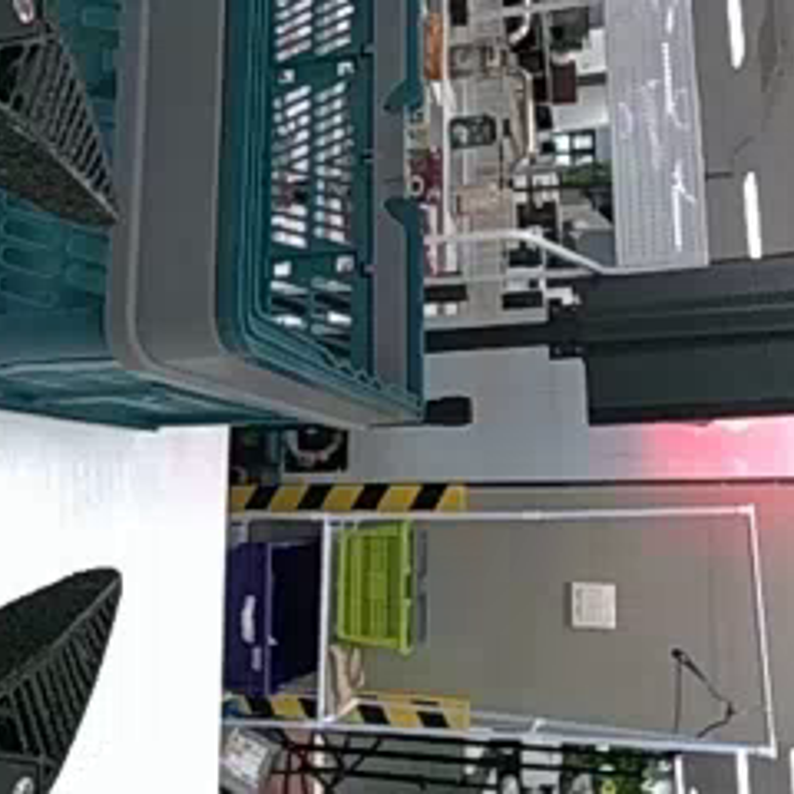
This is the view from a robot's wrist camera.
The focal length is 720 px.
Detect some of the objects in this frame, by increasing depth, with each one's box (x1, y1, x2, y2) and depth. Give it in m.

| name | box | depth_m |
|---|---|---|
| white perforated panel | [605, 0, 708, 271] | 1.673 |
| green plastic basket | [337, 523, 423, 655] | 1.936 |
| purple plastic basket | [225, 543, 321, 698] | 1.963 |
| green plant | [559, 162, 612, 189] | 7.847 |

